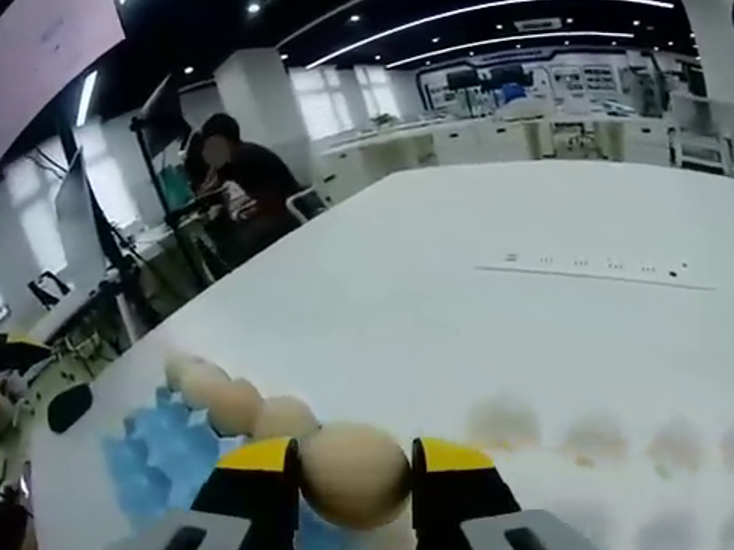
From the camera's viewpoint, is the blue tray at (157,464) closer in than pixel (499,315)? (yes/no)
Yes
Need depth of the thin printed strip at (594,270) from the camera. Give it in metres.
~0.277 metres
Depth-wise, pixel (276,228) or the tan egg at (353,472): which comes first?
The tan egg at (353,472)
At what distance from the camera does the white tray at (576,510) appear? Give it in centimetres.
~8.8 centimetres
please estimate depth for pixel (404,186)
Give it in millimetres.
~808 millimetres
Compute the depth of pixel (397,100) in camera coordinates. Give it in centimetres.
~585.8 centimetres
